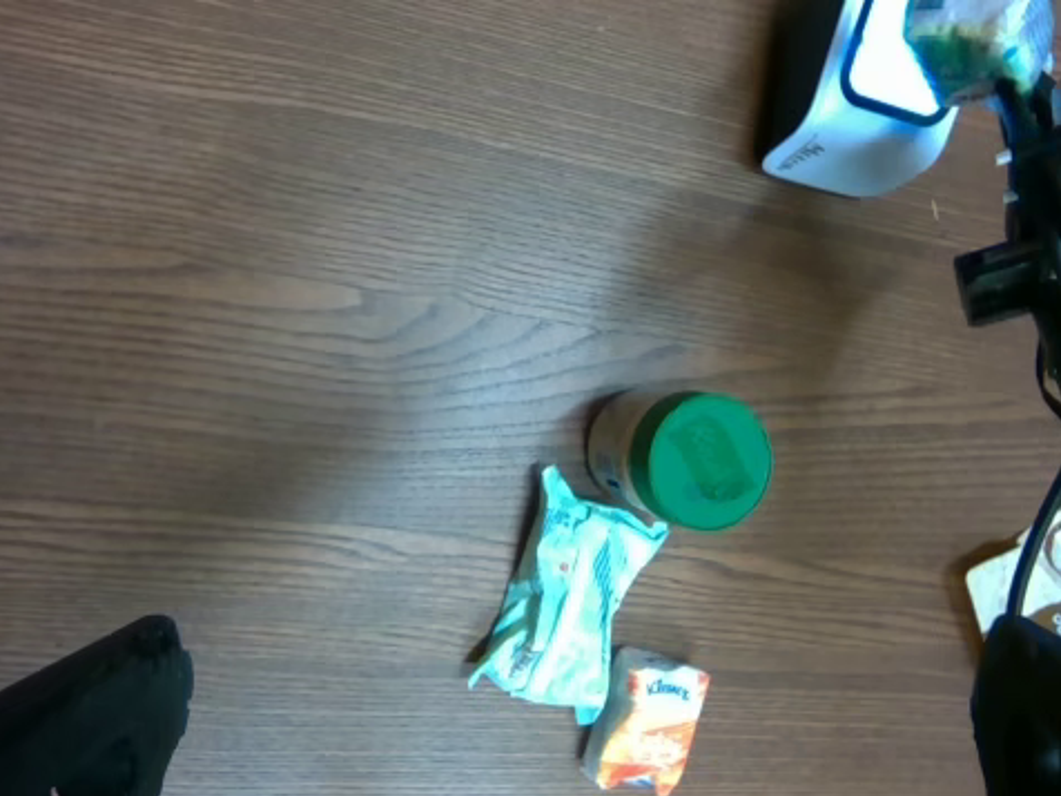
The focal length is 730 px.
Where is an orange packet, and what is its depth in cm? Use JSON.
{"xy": [640, 739], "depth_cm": 39.2}
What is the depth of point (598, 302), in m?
0.412
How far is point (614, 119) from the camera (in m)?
0.411
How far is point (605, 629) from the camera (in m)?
0.391
